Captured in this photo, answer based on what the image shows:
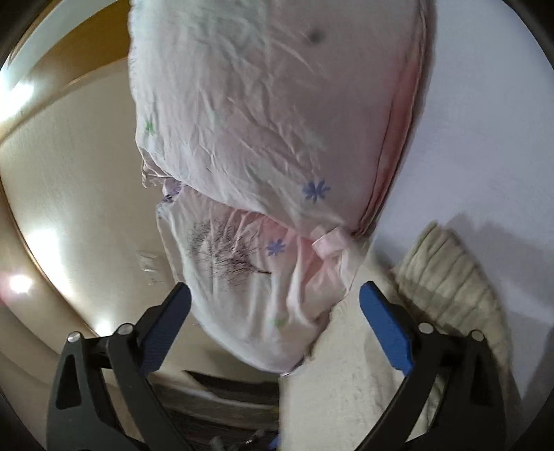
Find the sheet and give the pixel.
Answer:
[492, 115]

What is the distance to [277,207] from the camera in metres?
0.206

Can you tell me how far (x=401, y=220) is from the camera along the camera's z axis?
15.2 centimetres

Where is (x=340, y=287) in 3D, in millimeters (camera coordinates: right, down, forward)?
(83, 77, 253)

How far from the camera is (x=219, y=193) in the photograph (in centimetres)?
23.1

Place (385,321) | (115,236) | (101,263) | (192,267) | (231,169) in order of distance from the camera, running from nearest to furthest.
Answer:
(385,321) < (231,169) < (192,267) < (115,236) < (101,263)

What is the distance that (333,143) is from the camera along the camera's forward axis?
149 mm

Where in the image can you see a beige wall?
(69,194)

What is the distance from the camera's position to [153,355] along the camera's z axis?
6.2cm

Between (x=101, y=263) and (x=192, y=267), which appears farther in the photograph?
(x=101, y=263)

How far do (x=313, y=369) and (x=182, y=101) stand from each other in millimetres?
423

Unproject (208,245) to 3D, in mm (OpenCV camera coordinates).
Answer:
(-97, 27, 302)

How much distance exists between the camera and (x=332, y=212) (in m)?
0.198

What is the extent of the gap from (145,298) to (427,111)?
0.885m

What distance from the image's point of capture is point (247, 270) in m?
0.300

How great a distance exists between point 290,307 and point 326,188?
18.9cm

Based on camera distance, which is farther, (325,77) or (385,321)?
(325,77)

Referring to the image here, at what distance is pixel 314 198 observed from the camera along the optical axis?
188 mm

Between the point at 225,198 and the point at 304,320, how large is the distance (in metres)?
0.205
